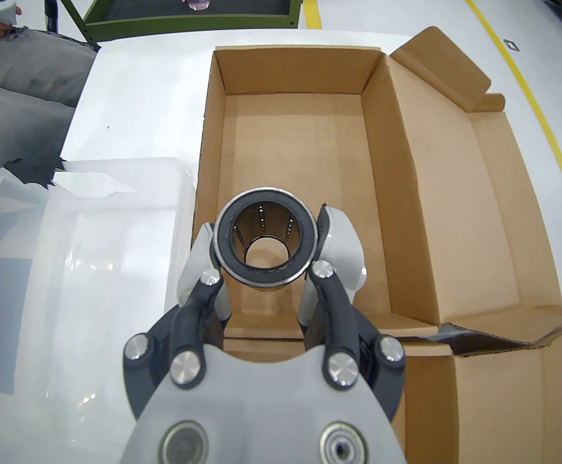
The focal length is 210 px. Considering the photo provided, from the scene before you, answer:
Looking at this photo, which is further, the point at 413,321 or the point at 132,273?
the point at 132,273

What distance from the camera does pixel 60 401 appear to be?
20.7cm

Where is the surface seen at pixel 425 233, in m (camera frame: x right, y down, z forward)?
(0.139, 0.009, 0.185)

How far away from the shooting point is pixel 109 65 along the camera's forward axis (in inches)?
13.12

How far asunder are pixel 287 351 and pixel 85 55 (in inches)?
26.68

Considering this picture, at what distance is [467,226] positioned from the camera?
21.6 cm

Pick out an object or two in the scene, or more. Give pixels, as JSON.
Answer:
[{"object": "metal linear bearing", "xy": [266, 197]}]

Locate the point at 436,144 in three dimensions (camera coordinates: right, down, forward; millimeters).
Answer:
(189, -92, 232)

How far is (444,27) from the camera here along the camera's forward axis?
1.250m

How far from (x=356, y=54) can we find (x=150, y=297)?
0.387 m

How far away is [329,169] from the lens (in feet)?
0.898

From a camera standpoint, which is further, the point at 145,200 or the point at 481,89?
the point at 481,89

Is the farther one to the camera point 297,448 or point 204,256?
point 204,256

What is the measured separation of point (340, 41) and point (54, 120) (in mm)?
541

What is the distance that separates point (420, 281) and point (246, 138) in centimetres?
26.4

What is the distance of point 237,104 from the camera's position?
302mm

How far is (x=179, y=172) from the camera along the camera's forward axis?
0.570ft

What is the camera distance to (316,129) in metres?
0.290
